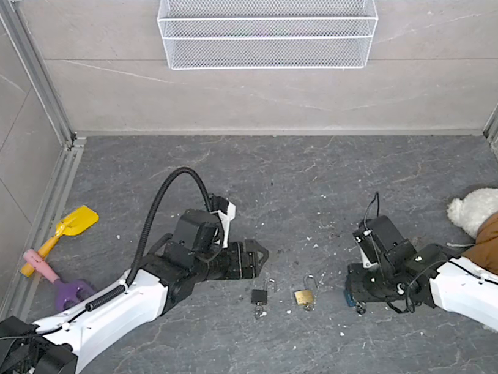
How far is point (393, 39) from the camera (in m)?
1.049
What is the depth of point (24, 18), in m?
1.003
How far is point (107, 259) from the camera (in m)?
0.996
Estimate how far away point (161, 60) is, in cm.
94.1
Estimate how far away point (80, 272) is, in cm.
97.1
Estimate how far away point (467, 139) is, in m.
1.239
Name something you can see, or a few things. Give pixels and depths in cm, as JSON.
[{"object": "white wire mesh basket", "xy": [196, 35], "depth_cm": 95.6}, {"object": "pink purple toy shovel", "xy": [62, 289], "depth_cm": 94.0}, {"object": "yellow toy shovel", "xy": [84, 216], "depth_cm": 105.5}]
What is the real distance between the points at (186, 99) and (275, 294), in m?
0.563
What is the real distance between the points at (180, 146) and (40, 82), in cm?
37.4
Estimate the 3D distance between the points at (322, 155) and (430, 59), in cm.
35.5
